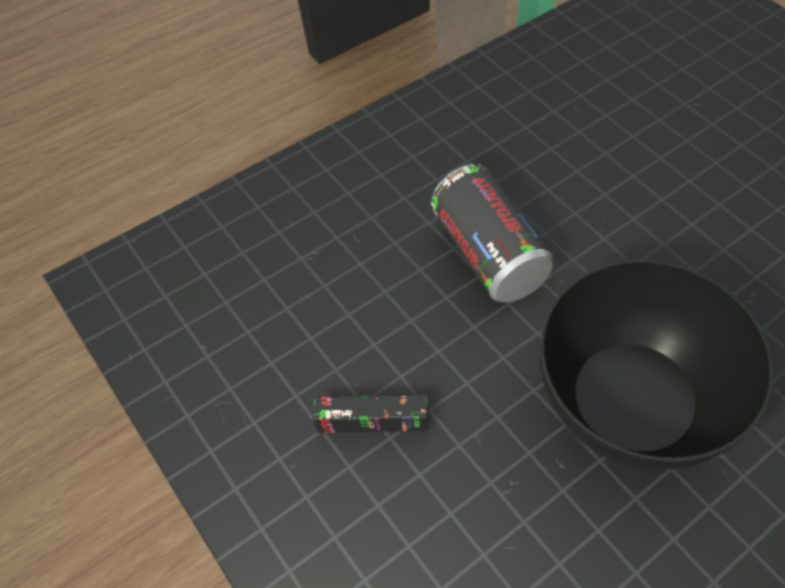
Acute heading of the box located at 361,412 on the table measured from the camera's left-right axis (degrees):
2
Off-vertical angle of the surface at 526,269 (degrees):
1
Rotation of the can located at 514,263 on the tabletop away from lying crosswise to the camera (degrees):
65
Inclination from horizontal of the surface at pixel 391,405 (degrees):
0
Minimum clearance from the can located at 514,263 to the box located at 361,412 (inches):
4.5
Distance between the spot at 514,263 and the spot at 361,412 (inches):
7.1
